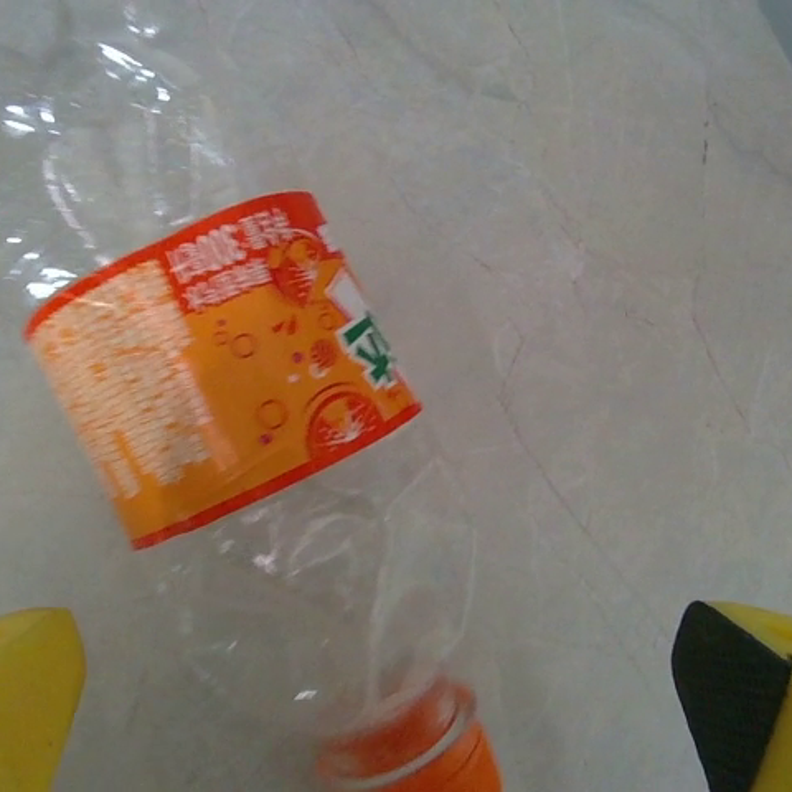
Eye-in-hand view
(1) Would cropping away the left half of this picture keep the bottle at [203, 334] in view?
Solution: No
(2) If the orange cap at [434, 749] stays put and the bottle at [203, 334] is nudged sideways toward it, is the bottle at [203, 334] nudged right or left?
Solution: Right
